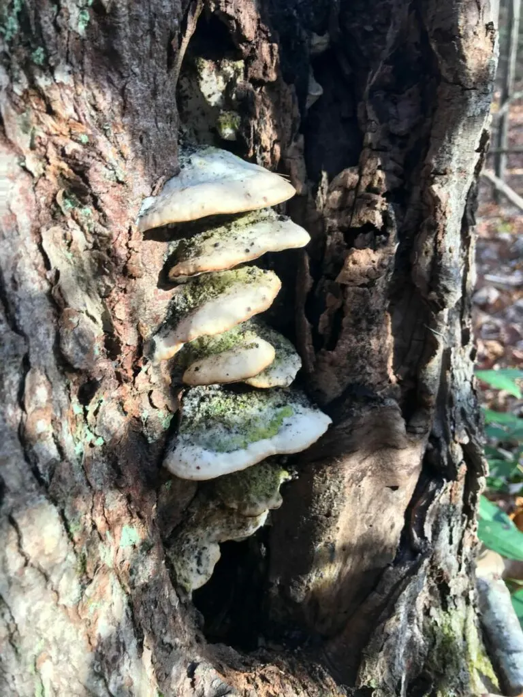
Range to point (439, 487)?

0.557 m.

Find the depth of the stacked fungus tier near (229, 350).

0.452 m.

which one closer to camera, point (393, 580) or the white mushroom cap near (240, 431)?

The white mushroom cap near (240, 431).

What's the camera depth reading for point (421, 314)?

0.520 m.

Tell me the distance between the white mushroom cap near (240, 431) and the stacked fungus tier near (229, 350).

0.048 m.

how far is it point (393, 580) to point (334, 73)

0.329 m.

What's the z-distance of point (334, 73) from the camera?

0.511 m.

